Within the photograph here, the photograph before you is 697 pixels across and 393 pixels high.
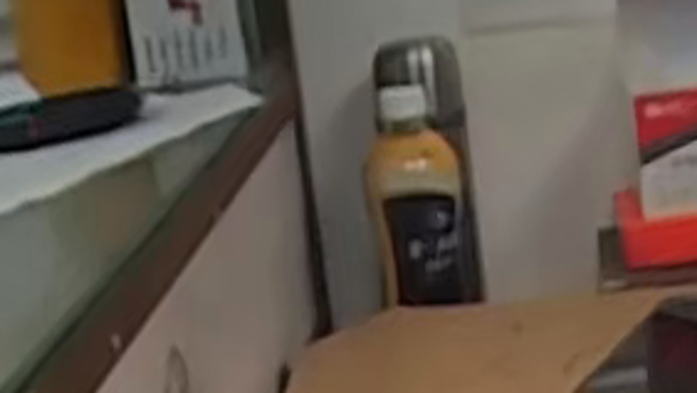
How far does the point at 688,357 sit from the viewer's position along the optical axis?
3.044 feet

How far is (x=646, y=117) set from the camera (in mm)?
995

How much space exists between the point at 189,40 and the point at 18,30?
0.448 ft

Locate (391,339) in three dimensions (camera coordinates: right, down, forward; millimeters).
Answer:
(26, 85, 887)

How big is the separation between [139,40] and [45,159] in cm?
23.0

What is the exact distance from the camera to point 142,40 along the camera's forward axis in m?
1.04

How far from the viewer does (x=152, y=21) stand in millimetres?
1033

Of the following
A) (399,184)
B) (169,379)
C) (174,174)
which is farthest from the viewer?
(399,184)

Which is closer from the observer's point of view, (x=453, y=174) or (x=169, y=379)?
(x=169, y=379)

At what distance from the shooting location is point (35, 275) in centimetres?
92.7

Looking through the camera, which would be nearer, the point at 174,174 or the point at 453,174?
the point at 174,174

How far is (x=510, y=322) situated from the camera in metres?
0.90

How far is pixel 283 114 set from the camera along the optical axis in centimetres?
99.1

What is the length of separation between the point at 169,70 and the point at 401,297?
22.0 cm

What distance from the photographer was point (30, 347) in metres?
1.04

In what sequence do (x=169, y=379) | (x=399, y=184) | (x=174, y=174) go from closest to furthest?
1. (x=169, y=379)
2. (x=174, y=174)
3. (x=399, y=184)

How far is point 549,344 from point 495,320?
0.05 metres

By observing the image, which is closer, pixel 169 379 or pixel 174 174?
pixel 169 379

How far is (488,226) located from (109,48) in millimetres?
340

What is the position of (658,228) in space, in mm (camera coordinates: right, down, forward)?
(203, 21, 983)

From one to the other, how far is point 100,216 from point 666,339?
35.1cm

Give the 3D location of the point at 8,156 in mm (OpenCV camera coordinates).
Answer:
(-190, -22, 842)

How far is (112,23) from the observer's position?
104.7cm
